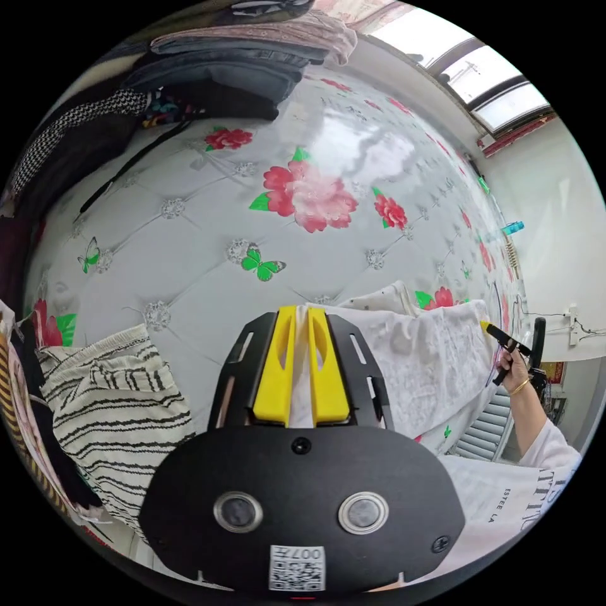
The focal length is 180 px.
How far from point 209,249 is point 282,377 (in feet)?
0.564

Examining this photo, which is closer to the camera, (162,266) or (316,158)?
(162,266)

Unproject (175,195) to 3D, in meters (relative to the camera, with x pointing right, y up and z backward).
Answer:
(-0.170, 0.149, -0.167)

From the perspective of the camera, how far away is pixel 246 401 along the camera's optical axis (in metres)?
0.063

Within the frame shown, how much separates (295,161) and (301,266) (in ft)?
0.610

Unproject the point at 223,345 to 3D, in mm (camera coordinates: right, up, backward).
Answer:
(-85, -37, -172)

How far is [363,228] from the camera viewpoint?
0.818 ft

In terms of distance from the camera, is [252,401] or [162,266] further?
[162,266]

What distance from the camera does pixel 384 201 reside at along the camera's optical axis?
27.7 centimetres

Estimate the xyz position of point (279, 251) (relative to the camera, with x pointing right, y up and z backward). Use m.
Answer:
(-0.030, 0.068, -0.203)

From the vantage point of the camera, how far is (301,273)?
209mm

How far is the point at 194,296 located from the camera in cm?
16.8

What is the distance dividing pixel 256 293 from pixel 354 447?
0.561ft

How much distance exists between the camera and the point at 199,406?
154mm

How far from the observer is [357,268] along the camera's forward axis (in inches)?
9.25

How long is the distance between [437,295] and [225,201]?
1.277 ft

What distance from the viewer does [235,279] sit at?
0.603ft

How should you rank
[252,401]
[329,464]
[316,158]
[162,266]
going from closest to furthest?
[329,464]
[252,401]
[162,266]
[316,158]

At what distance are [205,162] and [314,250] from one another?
21.4 centimetres

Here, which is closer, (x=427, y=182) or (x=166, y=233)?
(x=166, y=233)

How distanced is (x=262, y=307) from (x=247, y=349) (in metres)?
0.107

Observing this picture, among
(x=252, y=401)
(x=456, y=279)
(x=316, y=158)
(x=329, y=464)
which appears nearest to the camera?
(x=329, y=464)

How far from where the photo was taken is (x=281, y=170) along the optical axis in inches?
8.59
